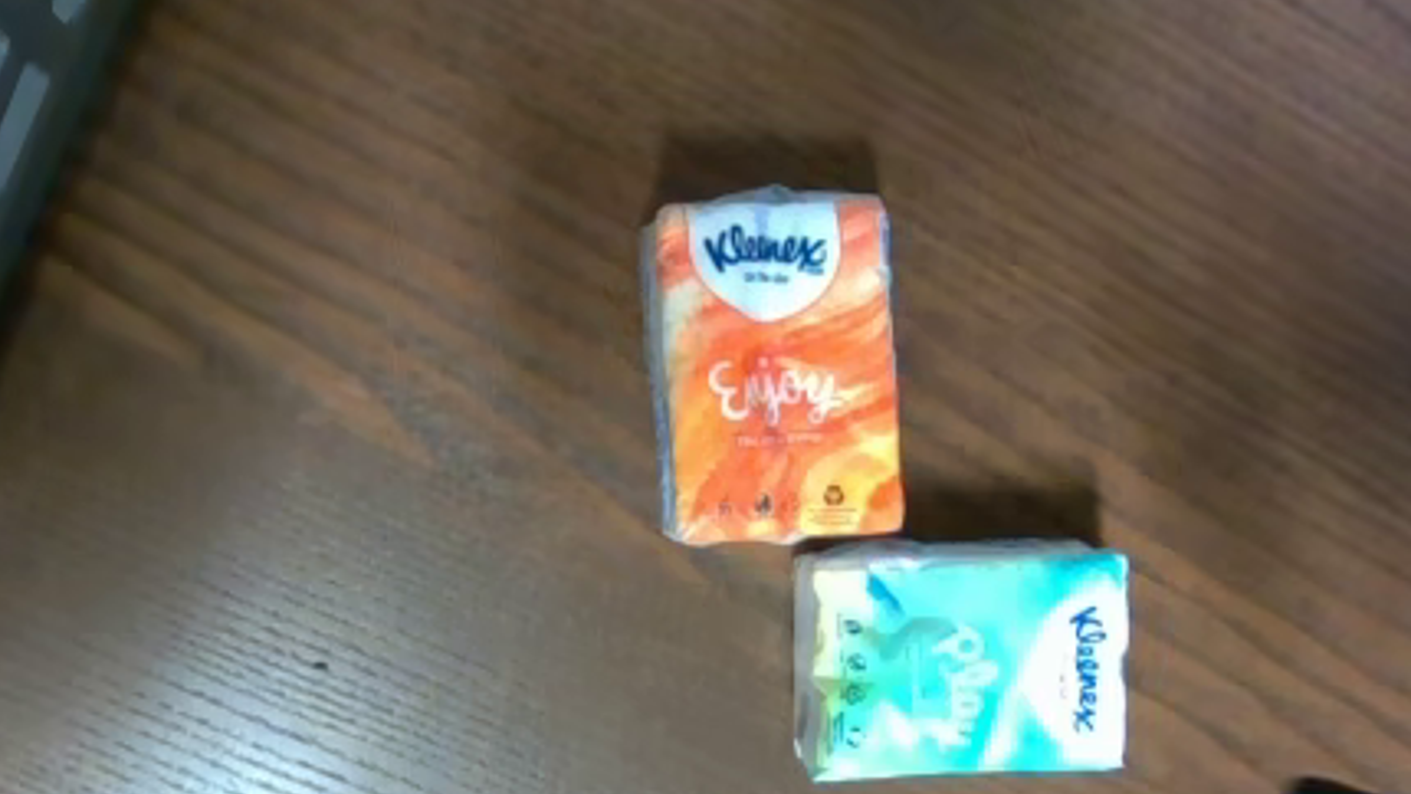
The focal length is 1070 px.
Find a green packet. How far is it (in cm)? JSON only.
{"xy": [959, 638], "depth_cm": 23.7}
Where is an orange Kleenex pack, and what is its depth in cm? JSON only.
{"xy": [762, 260], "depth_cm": 22.9}
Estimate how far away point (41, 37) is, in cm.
19.0
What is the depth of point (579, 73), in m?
0.249
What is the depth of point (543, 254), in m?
0.252
